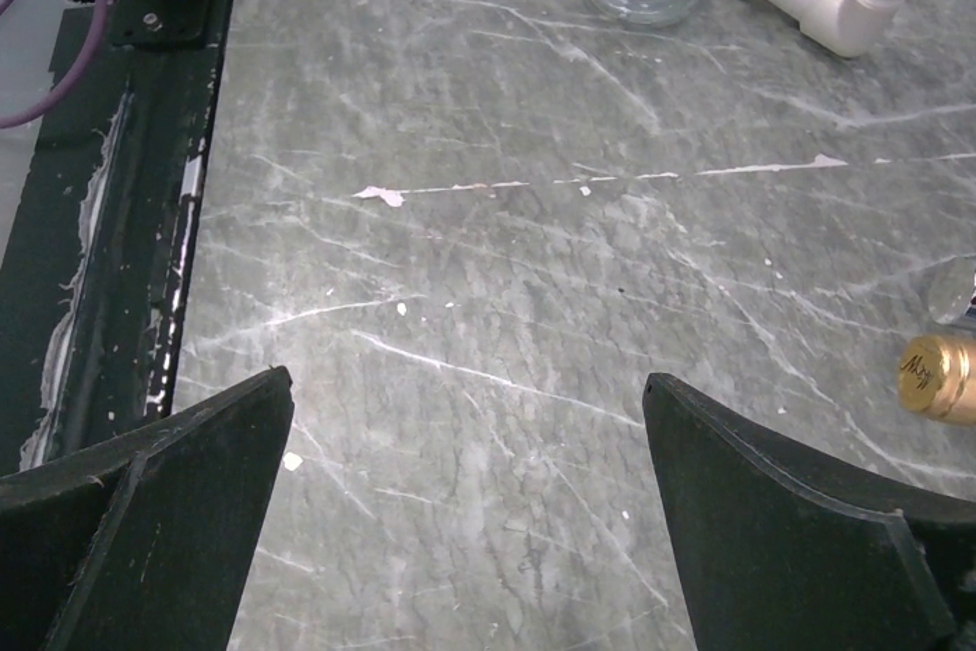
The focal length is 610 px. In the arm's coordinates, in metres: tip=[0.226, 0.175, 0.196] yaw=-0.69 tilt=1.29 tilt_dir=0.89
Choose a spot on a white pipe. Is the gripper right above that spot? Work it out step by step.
White pipe: pixel (844, 16)
Spot straight below the gripper: (484, 492)
Offset right in the image ≈ 0.243 m
Offset up in the image ≈ 0.308 m
Image right, in the arm's axes = (cos(yaw), sin(yaw)) = (cos(-0.69), sin(-0.69)) = (0.771, -0.637)
Image up, in the arm's axes = (-sin(yaw), cos(yaw)) = (0.637, 0.771)
Move = offset right * image right + offset up * image up = 0.243 * (0.771, -0.637) + 0.308 * (0.637, 0.771) = (0.384, 0.083) m
New position = tip + move = (0.226, 0.175) + (0.384, 0.083) = (0.610, 0.258) m
Distance to move = sqrt(0.384^2 + 0.083^2) = 0.393 m
Lined up (within 0.02 m)? 0.393 >= 0.02, so no
